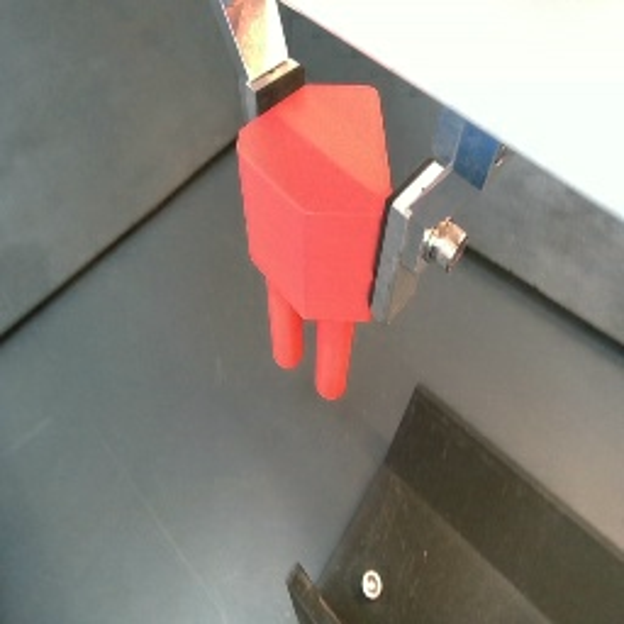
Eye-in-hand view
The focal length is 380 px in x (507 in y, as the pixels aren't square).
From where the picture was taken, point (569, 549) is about 17.3 centimeters away.
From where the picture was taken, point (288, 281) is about 14.3 centimeters away.
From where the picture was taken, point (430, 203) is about 10.3 centimeters away.
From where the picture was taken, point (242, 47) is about 13.1 centimeters away.
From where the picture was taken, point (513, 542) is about 18.5 centimeters away.
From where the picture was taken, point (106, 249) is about 31.2 centimeters away.
